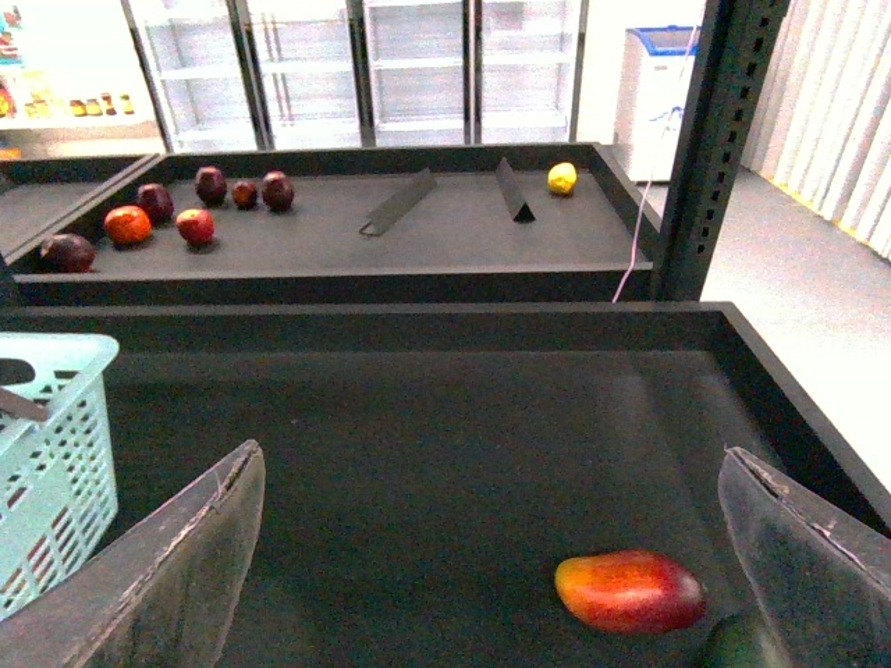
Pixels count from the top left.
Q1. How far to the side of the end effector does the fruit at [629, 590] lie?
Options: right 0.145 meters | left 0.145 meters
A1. right 0.145 meters

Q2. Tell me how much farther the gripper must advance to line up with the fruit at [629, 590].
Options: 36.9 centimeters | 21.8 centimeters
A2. 21.8 centimeters

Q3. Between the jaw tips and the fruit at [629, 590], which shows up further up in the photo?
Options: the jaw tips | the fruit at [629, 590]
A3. the jaw tips

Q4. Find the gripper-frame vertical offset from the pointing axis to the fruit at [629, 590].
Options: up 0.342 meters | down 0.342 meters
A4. down 0.342 meters

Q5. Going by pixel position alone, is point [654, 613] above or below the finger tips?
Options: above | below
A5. below

